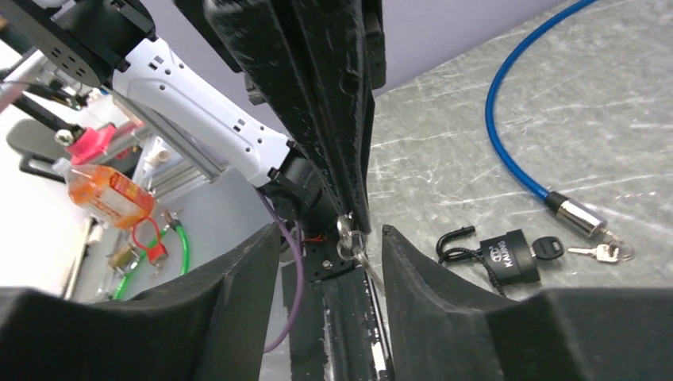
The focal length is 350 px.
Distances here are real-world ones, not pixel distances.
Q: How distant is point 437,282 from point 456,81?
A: 23.6 in
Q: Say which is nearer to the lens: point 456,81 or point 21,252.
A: point 456,81
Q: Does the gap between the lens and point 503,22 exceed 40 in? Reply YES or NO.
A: NO
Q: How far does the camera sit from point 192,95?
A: 14.7 in
